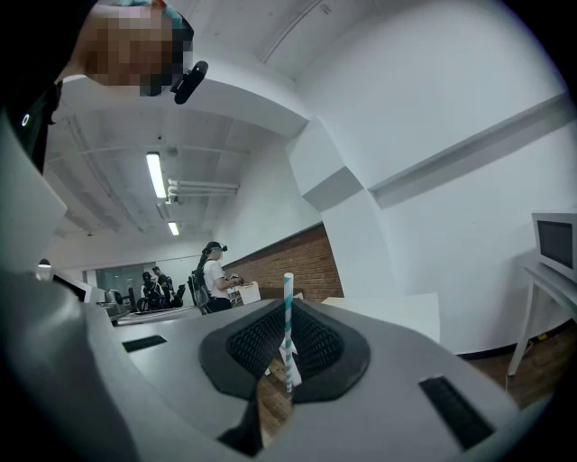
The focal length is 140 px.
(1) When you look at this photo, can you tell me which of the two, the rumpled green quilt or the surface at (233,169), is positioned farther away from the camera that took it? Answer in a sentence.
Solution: This photo doesn't show any rumpled green quilt.
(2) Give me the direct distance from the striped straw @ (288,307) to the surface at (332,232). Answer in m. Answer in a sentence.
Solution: The estimated distance from the surface at (332,232) to the striped straw @ (288,307) is 0.98m.
